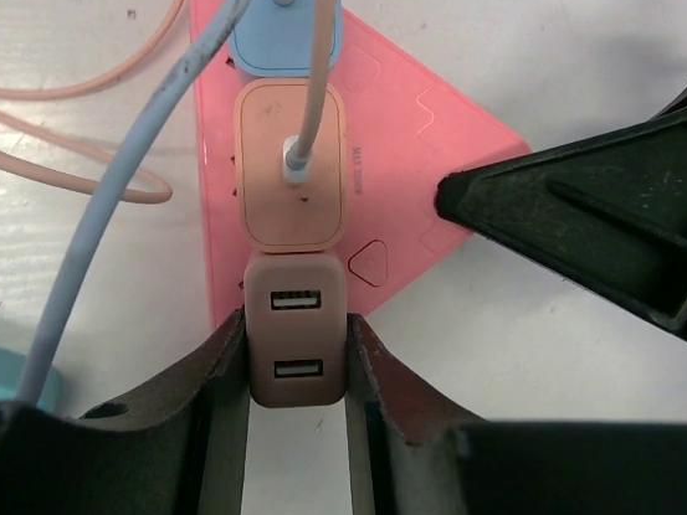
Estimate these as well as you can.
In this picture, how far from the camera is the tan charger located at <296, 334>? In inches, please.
4.8 in
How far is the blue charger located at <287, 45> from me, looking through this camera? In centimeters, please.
11.6 cm
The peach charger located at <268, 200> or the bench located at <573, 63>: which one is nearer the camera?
The peach charger
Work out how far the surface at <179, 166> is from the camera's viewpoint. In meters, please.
0.178 m
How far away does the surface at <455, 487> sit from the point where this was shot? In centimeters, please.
3.5 cm
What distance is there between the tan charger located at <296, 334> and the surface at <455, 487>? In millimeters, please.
89 mm
